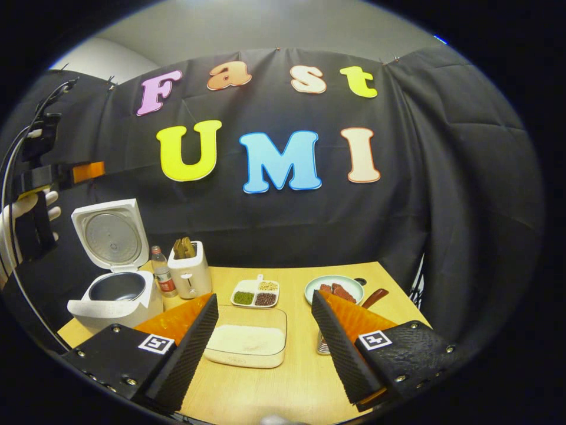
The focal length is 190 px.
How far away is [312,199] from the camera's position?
32.69 inches

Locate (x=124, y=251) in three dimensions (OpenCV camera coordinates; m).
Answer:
(-0.469, 0.133, 0.409)

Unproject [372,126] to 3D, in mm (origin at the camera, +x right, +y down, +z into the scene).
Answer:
(458, -482, 776)

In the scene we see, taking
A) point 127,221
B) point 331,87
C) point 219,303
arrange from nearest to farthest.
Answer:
point 127,221 < point 219,303 < point 331,87

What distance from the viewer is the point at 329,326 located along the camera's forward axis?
0.320 ft

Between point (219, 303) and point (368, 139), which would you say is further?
point (368, 139)

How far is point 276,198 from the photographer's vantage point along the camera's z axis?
0.825 meters

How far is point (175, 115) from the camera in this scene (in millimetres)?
709

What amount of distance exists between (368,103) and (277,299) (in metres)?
1.089

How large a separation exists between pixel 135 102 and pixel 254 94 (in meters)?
0.719

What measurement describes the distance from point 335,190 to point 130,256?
84.5 centimetres

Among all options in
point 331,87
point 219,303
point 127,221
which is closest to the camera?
point 127,221

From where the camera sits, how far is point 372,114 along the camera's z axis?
0.767 meters

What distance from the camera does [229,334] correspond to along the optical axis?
393mm

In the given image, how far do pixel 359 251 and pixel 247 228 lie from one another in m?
0.559

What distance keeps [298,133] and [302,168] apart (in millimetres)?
182

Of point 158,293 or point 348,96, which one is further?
point 348,96

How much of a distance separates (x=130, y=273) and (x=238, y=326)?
37.9cm

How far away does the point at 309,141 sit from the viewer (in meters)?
0.785

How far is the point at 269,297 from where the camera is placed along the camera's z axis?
0.569 meters

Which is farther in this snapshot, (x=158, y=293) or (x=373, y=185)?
(x=373, y=185)

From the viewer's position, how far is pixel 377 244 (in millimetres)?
866

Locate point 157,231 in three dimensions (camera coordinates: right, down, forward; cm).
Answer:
(-63.5, 10.5, 80.6)
